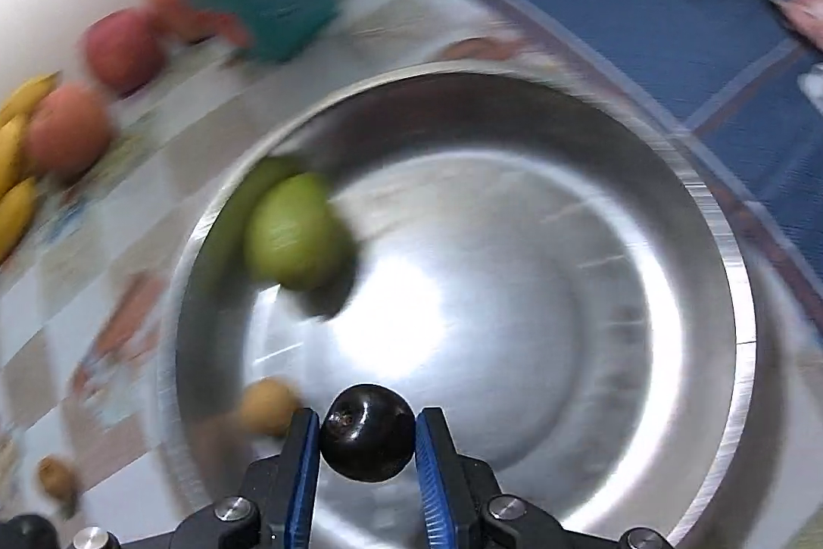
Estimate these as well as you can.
From the camera, how far is the rough tan ball-shaped fruit at <67, 135>?

About 27.4 cm.

What would you say the width of the smooth green fruit at <298, 241> is?

About 4.3 cm.

Find the depth of the shiny round steel bowl at <547, 279>.

About 17.5 cm.

From the rough tan ball-shaped fruit at <67, 135>, how far is the shiny round steel bowl at <547, 279>?

About 32.5 cm.

